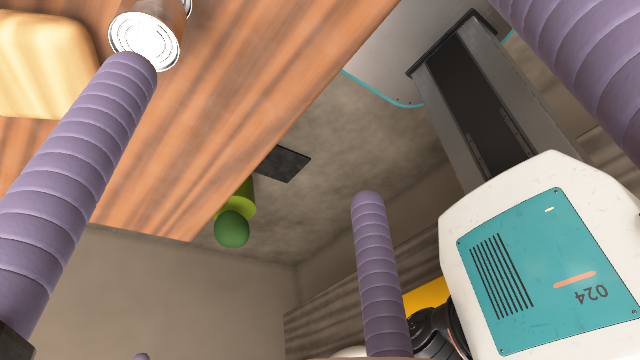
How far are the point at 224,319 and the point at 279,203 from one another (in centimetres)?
85.3

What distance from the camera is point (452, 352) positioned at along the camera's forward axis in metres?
0.626

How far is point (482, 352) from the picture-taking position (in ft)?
1.831

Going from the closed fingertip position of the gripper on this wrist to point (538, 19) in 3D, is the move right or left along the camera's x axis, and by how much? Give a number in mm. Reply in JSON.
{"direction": "right", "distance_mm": 36}

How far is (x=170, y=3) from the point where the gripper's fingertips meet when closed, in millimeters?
262

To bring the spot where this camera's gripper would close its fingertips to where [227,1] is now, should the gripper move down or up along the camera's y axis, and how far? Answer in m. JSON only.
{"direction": "up", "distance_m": 0.170}

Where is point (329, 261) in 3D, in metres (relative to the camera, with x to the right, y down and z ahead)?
(0.069, 0.589, 2.565)

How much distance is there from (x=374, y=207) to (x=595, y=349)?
45.6cm

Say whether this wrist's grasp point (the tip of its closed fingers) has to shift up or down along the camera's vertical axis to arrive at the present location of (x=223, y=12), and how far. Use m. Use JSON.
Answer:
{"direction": "up", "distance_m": 0.162}

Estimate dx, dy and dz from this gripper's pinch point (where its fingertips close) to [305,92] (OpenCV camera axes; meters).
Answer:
(-0.022, -0.094, 0.386)

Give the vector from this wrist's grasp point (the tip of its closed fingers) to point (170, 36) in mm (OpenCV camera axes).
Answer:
(-132, -91, 176)

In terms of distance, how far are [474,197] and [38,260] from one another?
64.8cm

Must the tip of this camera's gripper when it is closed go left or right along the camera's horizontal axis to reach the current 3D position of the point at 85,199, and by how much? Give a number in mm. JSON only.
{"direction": "left", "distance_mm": 55}

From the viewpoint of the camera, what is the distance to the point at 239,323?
232.9 cm

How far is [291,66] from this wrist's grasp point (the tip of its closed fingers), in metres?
0.370

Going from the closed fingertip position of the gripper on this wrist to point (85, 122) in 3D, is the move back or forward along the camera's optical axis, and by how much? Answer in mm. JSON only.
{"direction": "back", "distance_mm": 45}

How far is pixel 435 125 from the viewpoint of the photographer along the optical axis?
1.016 m

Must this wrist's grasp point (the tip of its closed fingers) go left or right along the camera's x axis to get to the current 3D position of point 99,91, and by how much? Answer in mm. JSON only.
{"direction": "left", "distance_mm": 63}

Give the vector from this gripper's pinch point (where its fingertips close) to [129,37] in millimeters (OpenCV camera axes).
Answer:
(-166, -89, 172)

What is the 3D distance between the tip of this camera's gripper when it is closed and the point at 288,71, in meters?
0.375
